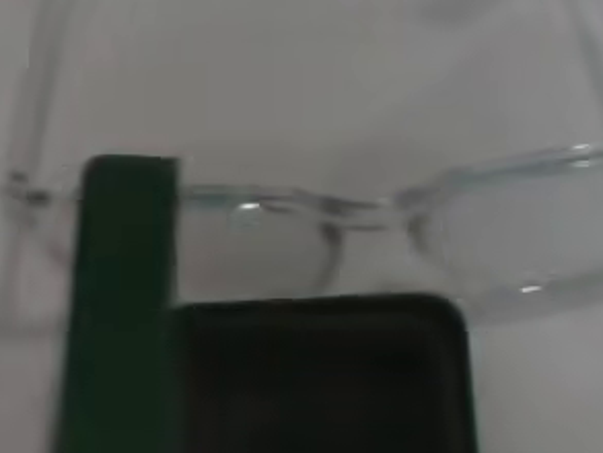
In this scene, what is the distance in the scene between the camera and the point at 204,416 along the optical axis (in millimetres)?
267

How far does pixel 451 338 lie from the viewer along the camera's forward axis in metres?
0.269

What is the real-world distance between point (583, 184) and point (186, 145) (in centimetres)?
9.2

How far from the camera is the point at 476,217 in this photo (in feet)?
0.938

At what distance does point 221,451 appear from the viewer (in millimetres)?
263

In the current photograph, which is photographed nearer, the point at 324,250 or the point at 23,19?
the point at 324,250

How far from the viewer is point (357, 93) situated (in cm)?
30.7

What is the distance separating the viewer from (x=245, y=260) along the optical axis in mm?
288

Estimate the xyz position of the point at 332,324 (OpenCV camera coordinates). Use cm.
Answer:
(0.6, 2.1, 27.3)

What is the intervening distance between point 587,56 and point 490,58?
22 millimetres

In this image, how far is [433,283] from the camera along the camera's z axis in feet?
0.917

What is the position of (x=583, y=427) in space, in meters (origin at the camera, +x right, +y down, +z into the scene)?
(0.055, 0.039, 0.260)

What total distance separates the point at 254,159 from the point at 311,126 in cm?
1.6

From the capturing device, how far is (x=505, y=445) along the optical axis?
26.0 cm

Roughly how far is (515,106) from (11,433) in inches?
5.41

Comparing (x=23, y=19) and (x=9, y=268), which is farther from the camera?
(x=23, y=19)

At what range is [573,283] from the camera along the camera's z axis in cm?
27.6

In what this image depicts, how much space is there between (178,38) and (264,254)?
0.228 ft

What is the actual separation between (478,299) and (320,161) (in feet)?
0.165

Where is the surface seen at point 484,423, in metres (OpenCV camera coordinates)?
(0.036, 0.040, 0.263)
